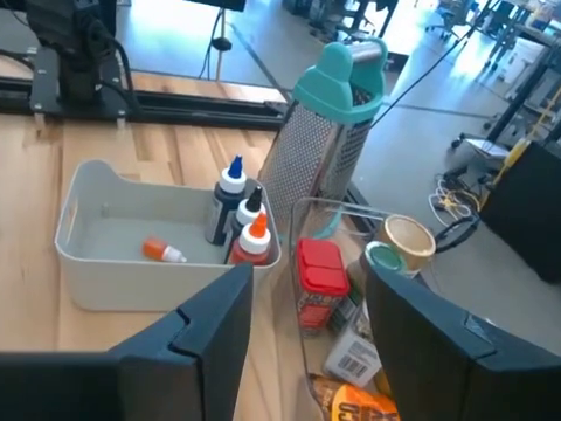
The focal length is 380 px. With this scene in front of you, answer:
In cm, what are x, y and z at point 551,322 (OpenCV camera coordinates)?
(138.1, 56.9, 190.6)

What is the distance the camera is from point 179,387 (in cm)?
5.1

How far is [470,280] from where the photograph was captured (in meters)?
1.97

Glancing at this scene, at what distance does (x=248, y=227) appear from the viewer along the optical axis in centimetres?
35.5

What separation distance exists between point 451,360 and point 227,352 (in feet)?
0.14

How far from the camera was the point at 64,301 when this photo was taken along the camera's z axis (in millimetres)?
354

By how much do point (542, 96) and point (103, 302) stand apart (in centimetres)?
402.4

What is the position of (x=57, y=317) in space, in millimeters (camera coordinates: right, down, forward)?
(-201, 96, 340)

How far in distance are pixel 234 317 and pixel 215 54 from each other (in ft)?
4.29

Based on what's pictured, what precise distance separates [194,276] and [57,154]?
0.987 feet

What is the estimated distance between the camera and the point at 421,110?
3.70 metres

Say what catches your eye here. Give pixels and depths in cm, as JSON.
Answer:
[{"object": "grey plastic tray", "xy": [98, 263], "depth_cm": 30.1}]

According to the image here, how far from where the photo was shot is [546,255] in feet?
6.95

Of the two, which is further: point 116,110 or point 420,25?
point 420,25

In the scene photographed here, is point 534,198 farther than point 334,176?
Yes

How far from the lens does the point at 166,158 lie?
561 mm

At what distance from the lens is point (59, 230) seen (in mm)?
308

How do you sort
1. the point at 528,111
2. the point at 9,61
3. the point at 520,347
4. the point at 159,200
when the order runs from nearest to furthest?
the point at 520,347, the point at 159,200, the point at 9,61, the point at 528,111
